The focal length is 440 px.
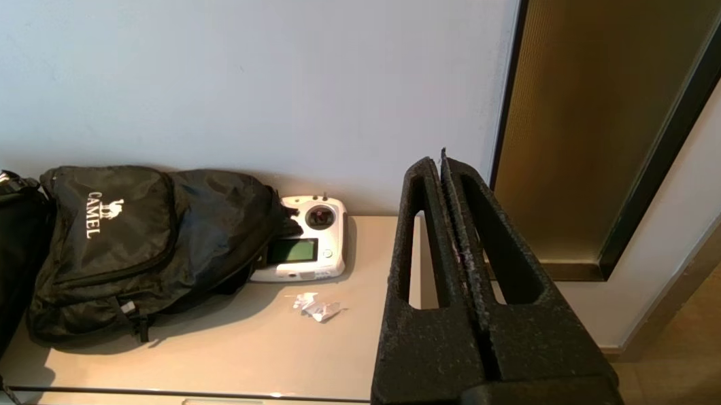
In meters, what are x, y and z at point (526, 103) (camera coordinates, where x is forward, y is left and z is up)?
(0.651, -0.254, 0.150)

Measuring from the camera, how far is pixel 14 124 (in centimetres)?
76.6

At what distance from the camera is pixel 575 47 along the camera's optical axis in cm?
57.5

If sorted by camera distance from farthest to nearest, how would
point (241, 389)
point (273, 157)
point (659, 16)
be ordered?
1. point (273, 157)
2. point (241, 389)
3. point (659, 16)

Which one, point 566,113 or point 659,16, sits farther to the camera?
point 566,113

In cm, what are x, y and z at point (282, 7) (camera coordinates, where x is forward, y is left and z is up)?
(56.2, 9.9, 25.1)

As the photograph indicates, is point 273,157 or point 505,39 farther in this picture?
point 273,157

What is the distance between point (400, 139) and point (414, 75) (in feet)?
0.406

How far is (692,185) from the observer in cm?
73.7

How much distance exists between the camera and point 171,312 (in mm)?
690

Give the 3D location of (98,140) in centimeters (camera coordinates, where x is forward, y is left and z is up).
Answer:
(77.8, 45.1, 10.8)

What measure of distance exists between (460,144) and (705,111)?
36.0 centimetres

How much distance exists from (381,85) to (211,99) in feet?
0.871

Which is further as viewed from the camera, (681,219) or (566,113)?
(681,219)

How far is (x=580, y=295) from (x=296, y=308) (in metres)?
0.753

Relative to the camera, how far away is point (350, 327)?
27.30 inches

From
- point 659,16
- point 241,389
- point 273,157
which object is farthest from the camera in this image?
point 273,157

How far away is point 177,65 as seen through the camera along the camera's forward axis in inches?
25.37

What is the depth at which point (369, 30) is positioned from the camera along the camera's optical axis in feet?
1.886

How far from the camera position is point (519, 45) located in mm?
562

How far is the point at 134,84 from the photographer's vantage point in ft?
2.224

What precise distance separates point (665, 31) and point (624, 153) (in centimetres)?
23.1

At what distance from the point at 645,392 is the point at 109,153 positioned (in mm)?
1654
